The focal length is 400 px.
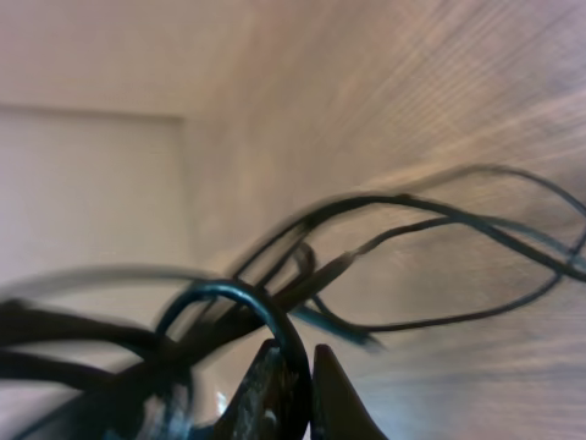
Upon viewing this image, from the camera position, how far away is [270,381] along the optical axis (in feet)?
0.241

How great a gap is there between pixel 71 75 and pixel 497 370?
2.799 feet

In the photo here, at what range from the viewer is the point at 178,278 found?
98.1cm

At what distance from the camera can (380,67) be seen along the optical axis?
40.8 centimetres

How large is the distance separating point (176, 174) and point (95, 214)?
0.214 meters

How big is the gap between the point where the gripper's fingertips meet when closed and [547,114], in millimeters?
270

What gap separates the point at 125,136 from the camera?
99.1cm

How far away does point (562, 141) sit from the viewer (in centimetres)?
26.3

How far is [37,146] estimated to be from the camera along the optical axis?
2.954 feet

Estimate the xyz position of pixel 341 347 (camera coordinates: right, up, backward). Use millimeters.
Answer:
(63, -165, -512)

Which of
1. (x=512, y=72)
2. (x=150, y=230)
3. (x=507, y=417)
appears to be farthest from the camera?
(x=150, y=230)

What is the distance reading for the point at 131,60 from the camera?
76.1cm

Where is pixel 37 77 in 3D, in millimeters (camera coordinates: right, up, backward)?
(-488, 272, -770)

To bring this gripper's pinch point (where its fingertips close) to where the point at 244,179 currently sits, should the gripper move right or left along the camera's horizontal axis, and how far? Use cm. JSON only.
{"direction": "left", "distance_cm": 9.1}

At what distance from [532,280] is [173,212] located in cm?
86.9

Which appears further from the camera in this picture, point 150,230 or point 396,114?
point 150,230

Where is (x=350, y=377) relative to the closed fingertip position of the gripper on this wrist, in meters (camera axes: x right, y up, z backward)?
(0.070, -0.164, -0.405)

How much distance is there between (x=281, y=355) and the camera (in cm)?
8.4

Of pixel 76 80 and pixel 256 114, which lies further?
pixel 76 80

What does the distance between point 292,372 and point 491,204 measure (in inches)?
11.27

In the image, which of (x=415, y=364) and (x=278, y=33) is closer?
(x=415, y=364)

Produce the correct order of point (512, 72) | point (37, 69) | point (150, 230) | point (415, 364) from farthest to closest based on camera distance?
point (150, 230)
point (37, 69)
point (415, 364)
point (512, 72)

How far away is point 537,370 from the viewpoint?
29.1 cm

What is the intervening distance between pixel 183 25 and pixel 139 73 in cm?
17.9

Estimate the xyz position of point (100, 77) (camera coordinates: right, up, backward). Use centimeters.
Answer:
(-38.3, 28.4, -80.0)

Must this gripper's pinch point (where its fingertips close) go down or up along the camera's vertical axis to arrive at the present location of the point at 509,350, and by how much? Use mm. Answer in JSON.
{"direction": "down", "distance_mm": 70}

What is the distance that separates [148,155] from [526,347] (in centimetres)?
93.3
